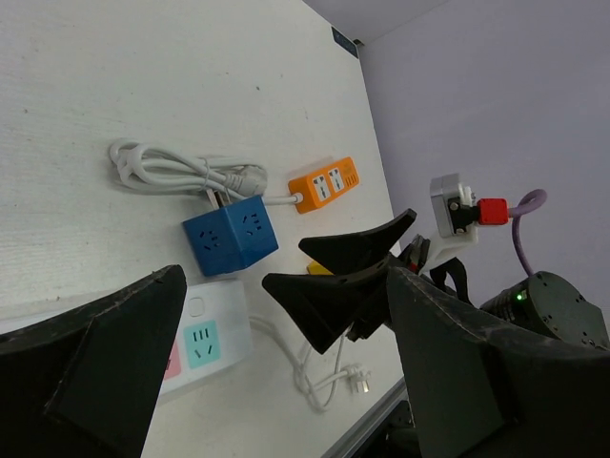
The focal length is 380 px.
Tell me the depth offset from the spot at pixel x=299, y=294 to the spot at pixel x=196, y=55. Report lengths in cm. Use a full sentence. The depth of the spot at pixel x=196, y=55 minus the depth of the spot at pixel x=299, y=294 comes out to 11 cm.
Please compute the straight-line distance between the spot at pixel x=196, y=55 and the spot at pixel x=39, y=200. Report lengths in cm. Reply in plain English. Straight-line distance, the spot at pixel x=196, y=55 to the spot at pixel x=39, y=200: 25 cm.
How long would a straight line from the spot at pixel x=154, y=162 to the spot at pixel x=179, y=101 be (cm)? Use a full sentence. Measured point to point, the spot at pixel x=154, y=162 and the spot at pixel x=179, y=101 are 11 cm apart.
